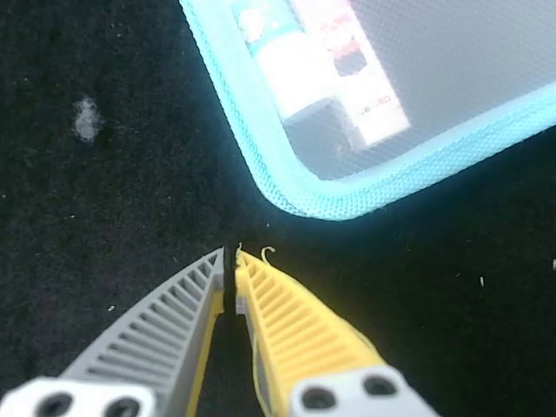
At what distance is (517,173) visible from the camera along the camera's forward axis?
0.469 feet

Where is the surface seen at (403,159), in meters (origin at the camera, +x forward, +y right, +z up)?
(0.127, 0.043, 0.014)

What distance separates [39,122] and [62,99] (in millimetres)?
11

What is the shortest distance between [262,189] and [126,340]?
5.7 cm

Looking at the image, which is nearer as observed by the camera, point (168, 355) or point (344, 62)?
point (168, 355)

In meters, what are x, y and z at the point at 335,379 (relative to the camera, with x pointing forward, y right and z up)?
(0.075, 0.013, -0.033)

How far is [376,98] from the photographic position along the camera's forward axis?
125mm

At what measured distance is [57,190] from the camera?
0.136m

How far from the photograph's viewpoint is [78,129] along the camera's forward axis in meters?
0.137

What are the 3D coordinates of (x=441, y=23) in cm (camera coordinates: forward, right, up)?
(13.8, 6.0, 6.2)

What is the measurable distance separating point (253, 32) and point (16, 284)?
0.370ft

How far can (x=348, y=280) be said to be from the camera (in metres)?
0.138

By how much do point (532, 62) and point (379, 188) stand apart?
76mm

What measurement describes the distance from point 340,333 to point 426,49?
102mm

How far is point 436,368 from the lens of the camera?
13.7 centimetres

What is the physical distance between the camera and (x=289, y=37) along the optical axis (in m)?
0.120

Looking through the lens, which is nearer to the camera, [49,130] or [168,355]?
[168,355]

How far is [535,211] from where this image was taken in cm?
14.2

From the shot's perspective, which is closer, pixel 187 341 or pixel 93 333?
pixel 187 341

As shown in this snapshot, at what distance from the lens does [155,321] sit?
0.310ft

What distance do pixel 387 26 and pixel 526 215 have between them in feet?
0.272
